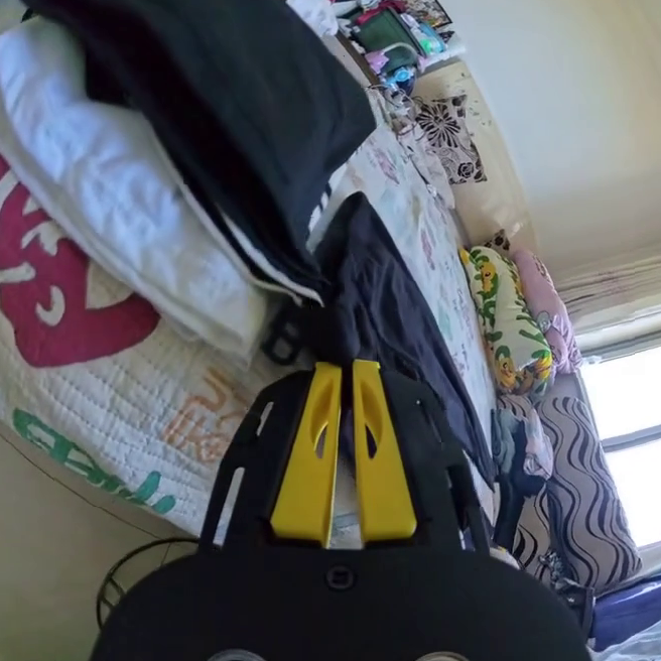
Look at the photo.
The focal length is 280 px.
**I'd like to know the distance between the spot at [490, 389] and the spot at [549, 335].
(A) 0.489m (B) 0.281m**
A

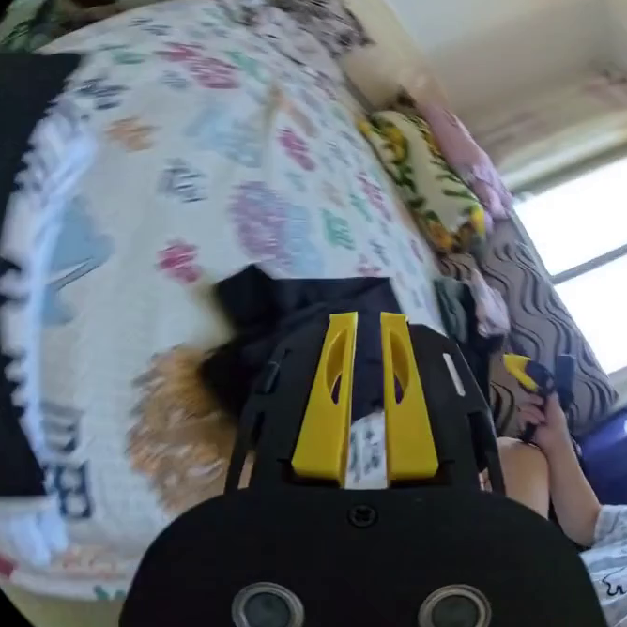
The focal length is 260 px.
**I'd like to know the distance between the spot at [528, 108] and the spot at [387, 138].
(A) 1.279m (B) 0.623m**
A

